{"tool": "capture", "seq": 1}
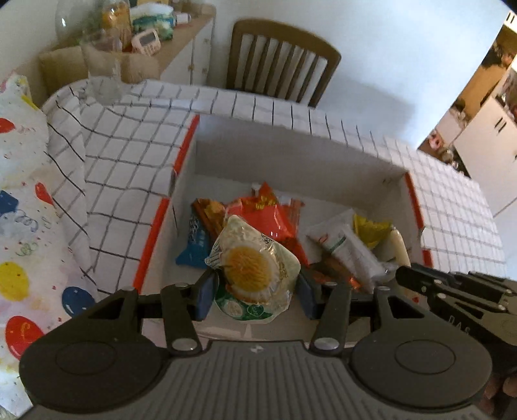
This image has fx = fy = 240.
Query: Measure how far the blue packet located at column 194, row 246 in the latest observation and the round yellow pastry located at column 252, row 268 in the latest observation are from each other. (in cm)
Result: 13.4
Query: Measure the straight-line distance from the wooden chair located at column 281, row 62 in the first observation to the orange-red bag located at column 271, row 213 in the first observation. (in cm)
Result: 90.8
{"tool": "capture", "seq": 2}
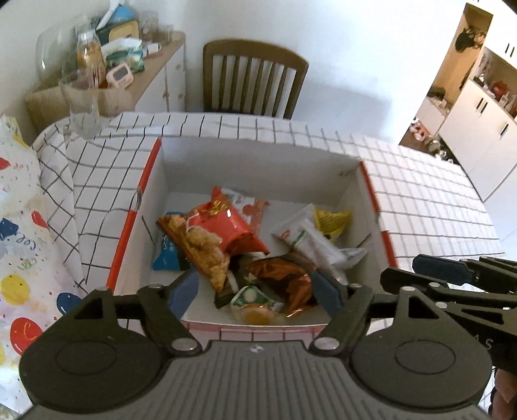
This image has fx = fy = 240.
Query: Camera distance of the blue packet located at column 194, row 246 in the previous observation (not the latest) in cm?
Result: 23.9
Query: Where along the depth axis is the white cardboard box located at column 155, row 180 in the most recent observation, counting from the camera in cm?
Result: 27.1
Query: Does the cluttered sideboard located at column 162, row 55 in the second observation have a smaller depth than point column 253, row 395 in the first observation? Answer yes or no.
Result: No
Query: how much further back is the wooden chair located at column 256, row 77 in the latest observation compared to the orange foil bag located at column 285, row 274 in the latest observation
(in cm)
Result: 67.6
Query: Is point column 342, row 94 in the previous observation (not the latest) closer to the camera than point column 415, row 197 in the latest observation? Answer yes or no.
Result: No
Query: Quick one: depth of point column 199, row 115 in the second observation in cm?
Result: 46.9
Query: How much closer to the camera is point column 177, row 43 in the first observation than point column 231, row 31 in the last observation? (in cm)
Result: 28.4
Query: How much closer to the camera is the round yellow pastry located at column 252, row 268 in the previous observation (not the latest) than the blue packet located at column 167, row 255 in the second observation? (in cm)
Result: 14.6
